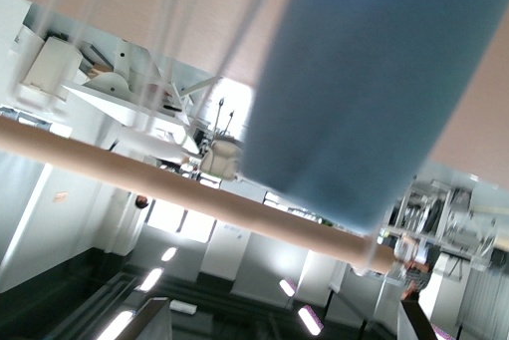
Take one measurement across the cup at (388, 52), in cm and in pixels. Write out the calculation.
Actual span ≈ 6.4 cm
Edges: (288, 5), (464, 88)
Span in pixels = √((464 − 288)² + (88 − 5)²) = 195 px
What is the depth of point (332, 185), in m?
0.12
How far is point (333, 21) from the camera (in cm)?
11.7
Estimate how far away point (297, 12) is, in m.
0.12
